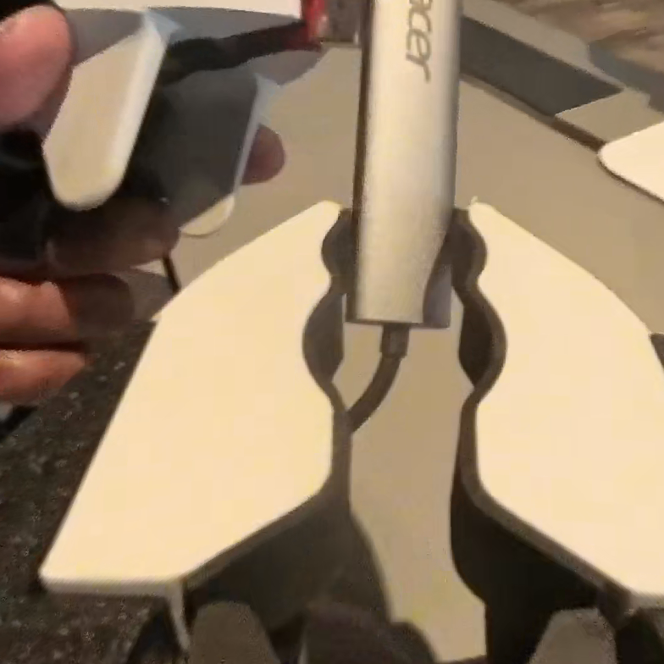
Pixel (473, 163) lies at roughly 41.3 cm from the camera.
The range from the camera to pixel (582, 13) is 315.5 cm.
The estimated distance from pixel (559, 517) to pixel (582, 13) is 372.1 cm.
distance from pixel (567, 550) to pixel (494, 373) is roughly 2.6 cm
When pixel (79, 405) and pixel (567, 550) are compared by distance to the camera, the closer is pixel (567, 550).
